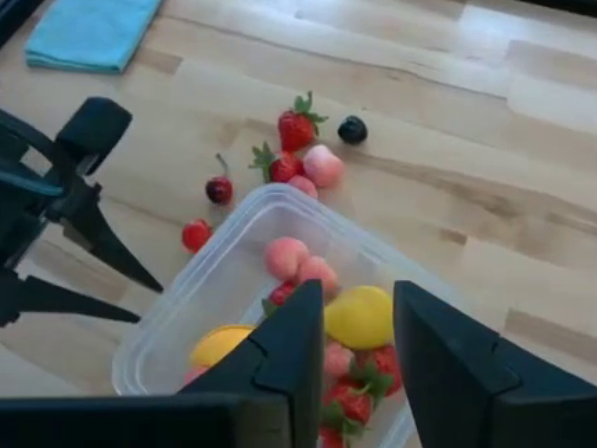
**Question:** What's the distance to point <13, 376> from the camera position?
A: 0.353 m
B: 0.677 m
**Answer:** A

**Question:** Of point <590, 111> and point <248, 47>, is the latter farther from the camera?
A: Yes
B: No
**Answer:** A

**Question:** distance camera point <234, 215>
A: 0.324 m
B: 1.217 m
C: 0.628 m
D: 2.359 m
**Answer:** A

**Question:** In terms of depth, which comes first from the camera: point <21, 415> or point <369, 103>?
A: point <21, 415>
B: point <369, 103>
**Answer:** A

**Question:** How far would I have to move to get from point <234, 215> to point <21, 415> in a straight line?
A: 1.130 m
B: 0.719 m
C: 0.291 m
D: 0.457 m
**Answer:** C

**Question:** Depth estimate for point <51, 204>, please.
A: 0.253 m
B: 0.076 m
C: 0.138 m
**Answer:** A

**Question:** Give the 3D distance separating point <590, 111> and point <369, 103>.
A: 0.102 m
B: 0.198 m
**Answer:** B

